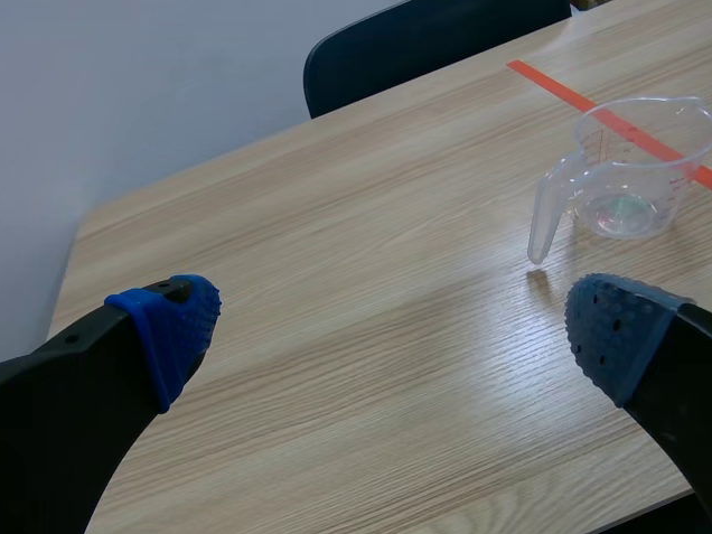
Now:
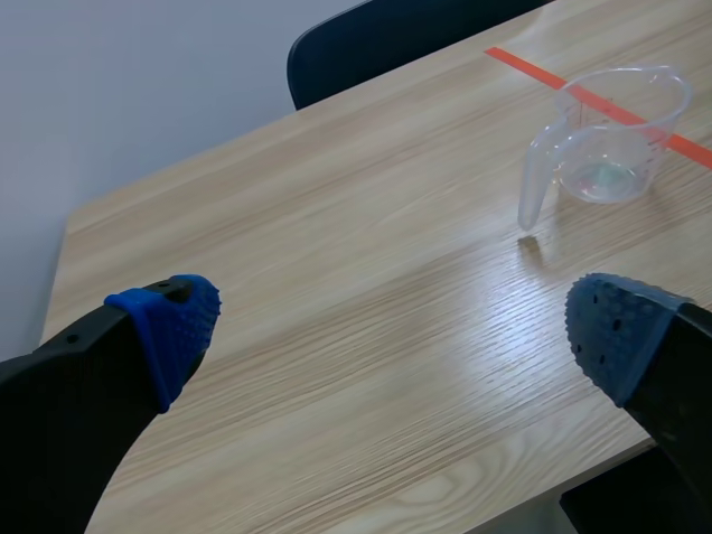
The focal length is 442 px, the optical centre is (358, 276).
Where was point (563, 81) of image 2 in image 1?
[586, 101]
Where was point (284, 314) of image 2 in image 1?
[283, 336]
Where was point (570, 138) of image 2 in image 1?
[586, 173]
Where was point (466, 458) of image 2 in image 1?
[456, 509]
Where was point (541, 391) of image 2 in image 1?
[540, 441]
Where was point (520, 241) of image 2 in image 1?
[528, 274]
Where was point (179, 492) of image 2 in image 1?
[166, 518]
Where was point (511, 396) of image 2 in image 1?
[507, 445]
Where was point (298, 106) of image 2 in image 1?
[313, 115]
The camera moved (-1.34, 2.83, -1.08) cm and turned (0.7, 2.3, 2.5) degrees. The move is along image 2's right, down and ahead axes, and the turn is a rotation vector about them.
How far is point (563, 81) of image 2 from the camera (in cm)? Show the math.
Same point in image 1: (586, 101)
Lens distortion: small
Corrected for the turn = (586, 101) rotated by (-0.7, -2.3, -2.5) degrees = (555, 101)
Parallax in y = 101 − 81 = 20 px
Pixels from centre = 101 − 276 = -175 px
Depth = (focal length × move down − pixels from centre × move ahead) ÷ parallax = (442 × 2.83 − (-175) × (-1.08)) ÷ 20 = (1250.86 − 189) ÷ 20 = 1061.86 ÷ 20 = 53.1 cm
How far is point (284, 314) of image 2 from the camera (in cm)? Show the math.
Same point in image 1: (283, 336)
Lens distortion: small
Corrected for the turn = (283, 336) rotated by (-0.7, -2.3, -2.5) degrees = (267, 346)
Parallax in y = 346 − 314 = 32 px
Pixels from centre = 346 − 276 = 70 px
Depth = (focal length × move down − pixels from centre × move ahead) ÷ parallax = (442 × 2.83 − 70 × (-1.08)) ÷ 32 = (1250.86 − (-75.6)) ÷ 32 = 1326.46 ÷ 32 = 41.5 cm
